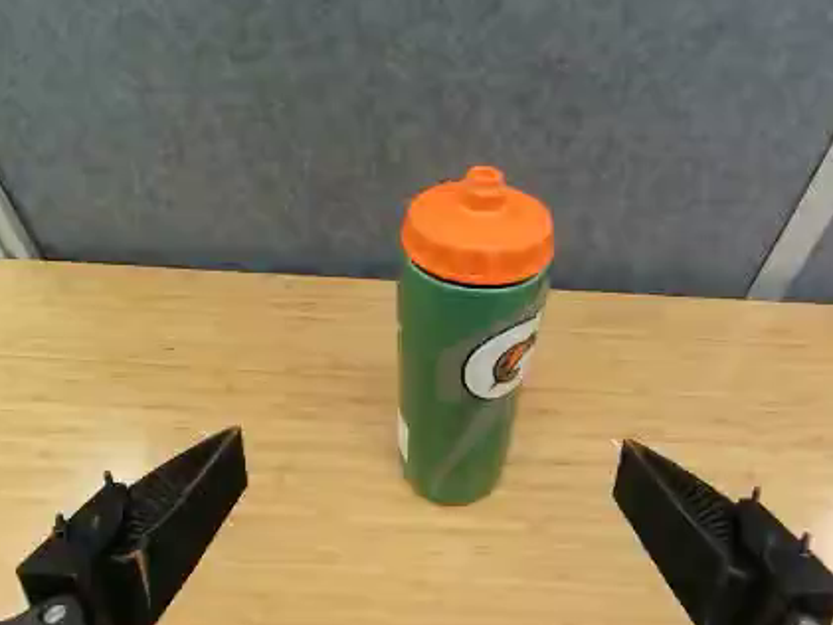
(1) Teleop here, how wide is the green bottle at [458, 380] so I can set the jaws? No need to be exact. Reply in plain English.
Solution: About 0.07m.
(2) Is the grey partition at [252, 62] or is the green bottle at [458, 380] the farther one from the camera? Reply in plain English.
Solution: It's the grey partition.
